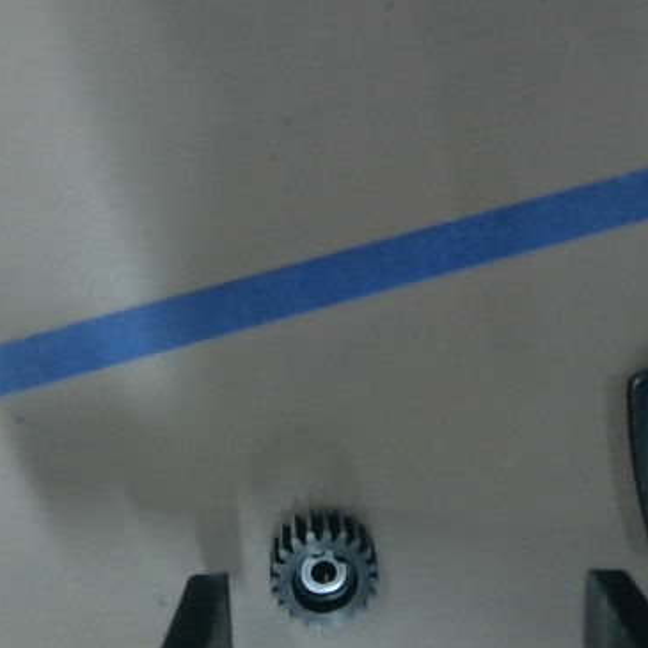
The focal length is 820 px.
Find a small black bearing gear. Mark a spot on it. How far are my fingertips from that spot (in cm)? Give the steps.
Where the fingertips would meet: at (405, 609), depth ≈ 16.0 cm
Small black bearing gear: at (324, 558), depth ≈ 16.5 cm
Ahead = object depth − fingertip depth = 16.5 − 16.0 = 0.5 cm
Right of the fingertips ≈ -1.6 cm
Down from the fingertips ≈ -0.8 cm
Total distance = √(ahead² + right² + down²) = √(0.5² + (-1.6)² + (-0.8)²) = 1.9 cm
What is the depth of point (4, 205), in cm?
15.3
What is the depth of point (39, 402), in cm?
16.0
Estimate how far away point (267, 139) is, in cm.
15.4
